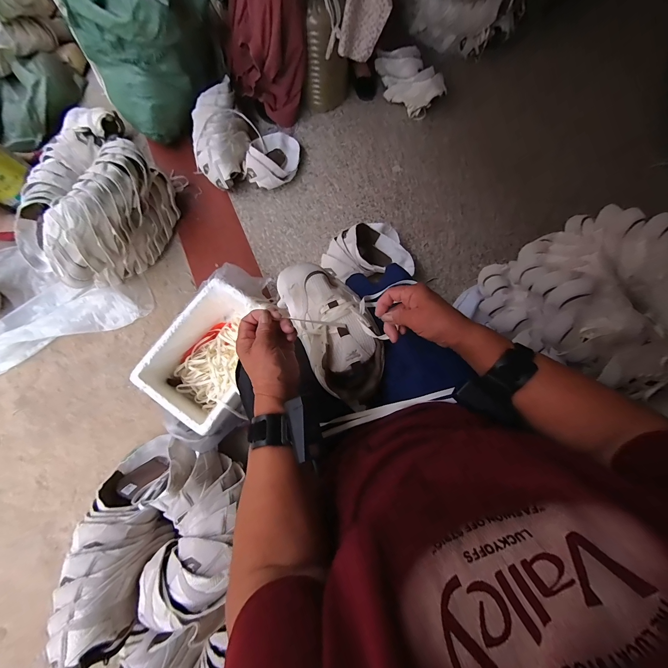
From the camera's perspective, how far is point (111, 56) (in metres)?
0.905

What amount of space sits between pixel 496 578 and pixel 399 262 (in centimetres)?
82.0

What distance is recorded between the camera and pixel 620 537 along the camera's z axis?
176 mm

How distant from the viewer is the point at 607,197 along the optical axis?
1.135m

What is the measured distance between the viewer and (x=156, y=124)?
1036 mm

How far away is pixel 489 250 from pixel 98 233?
3.993 ft

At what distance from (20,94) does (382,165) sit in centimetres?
152.6

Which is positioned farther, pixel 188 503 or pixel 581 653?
pixel 188 503

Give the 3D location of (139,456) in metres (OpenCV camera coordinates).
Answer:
(-0.523, 0.330, 0.777)

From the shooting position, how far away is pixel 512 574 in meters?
0.182

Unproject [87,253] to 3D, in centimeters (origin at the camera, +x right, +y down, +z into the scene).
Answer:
(-69.1, -22.6, 80.9)

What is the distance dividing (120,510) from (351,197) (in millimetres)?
1137

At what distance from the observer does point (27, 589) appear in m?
0.845

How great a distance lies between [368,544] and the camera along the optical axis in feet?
0.722

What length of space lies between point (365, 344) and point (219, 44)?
1.453 meters

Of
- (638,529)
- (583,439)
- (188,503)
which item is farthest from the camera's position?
(188,503)

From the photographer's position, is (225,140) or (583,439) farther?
(225,140)

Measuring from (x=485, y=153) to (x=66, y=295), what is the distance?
1.604 metres

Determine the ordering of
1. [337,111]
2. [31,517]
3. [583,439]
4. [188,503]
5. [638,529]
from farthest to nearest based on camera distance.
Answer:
[337,111], [31,517], [188,503], [583,439], [638,529]

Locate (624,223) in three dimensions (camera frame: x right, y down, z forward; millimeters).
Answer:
(669, -255, 664)

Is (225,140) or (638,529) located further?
(225,140)

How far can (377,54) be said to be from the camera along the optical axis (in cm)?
121.9

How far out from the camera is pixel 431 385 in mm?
415
